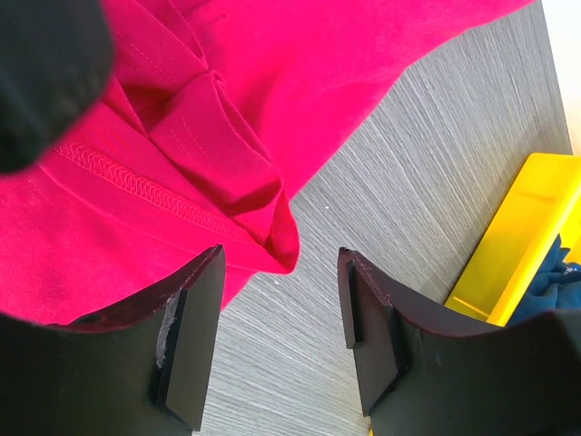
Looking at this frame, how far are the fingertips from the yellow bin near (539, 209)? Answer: Approximately 294 millimeters.
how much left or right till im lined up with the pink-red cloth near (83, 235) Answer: Close to 88 millimeters left.
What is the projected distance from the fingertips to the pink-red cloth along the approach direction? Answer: The pink-red cloth: 11 millimeters.
